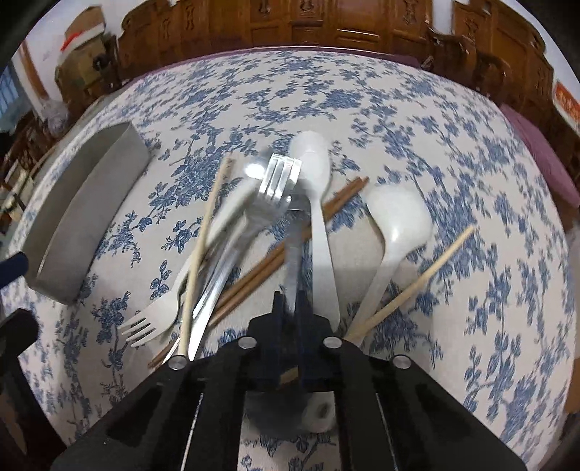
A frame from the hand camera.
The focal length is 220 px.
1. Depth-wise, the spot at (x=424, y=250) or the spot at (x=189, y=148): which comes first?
The spot at (x=424, y=250) sits closer.
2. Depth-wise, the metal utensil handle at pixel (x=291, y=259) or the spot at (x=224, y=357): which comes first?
The spot at (x=224, y=357) sits closer.
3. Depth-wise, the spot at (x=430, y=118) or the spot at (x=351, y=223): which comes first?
The spot at (x=351, y=223) sits closer.
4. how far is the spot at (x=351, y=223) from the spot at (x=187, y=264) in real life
roughly 0.116 metres
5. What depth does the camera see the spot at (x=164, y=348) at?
Around 0.118 metres.
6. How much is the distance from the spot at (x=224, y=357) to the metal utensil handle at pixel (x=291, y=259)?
Somewhere around 0.078 metres.
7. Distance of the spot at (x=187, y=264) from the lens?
Maybe 0.142 metres.
